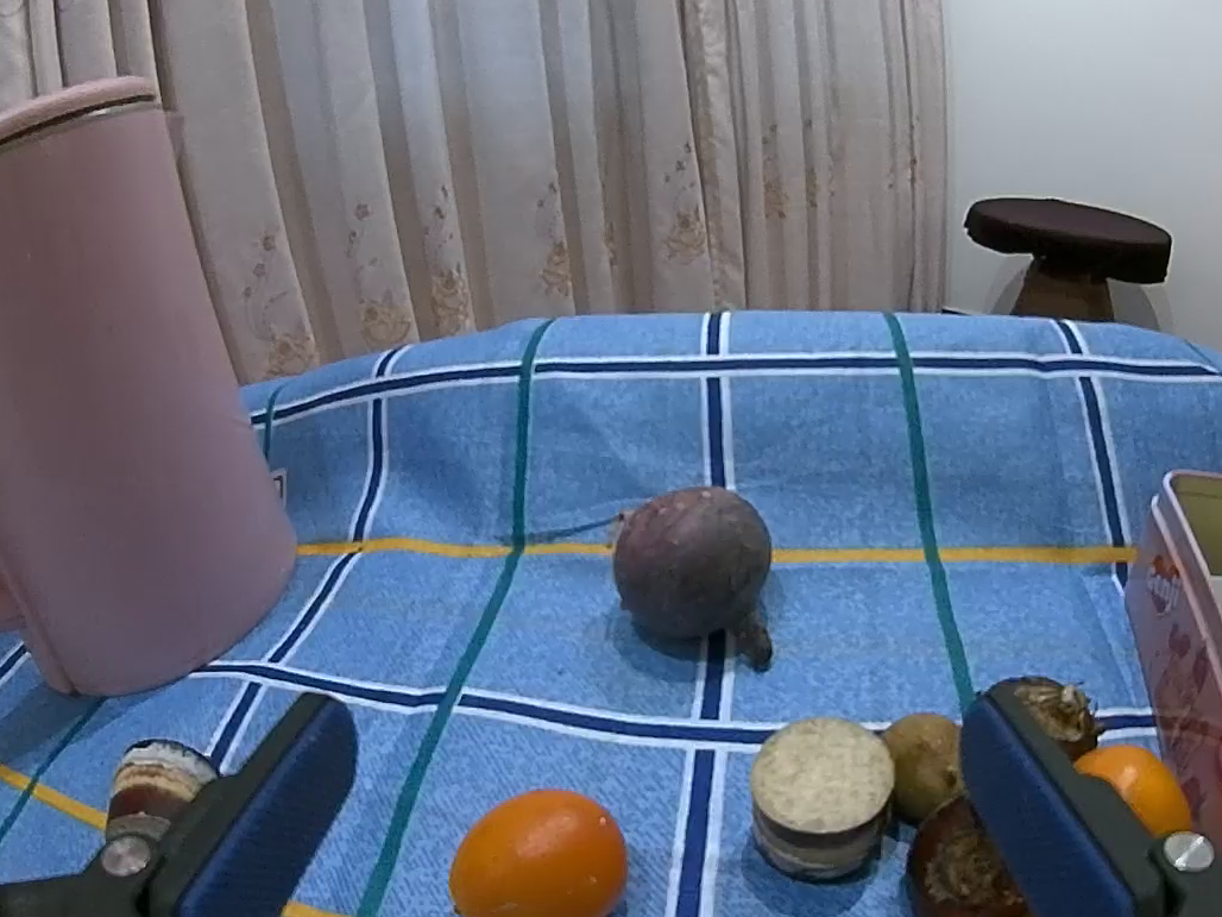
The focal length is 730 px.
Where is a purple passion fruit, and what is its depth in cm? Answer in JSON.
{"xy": [692, 561], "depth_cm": 21.1}
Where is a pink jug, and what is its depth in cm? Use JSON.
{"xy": [71, 403], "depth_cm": 18.1}
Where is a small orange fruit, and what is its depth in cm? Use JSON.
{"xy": [537, 865], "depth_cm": 13.7}
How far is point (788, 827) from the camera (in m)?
0.142
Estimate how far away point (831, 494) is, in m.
0.268
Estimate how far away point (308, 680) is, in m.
0.222
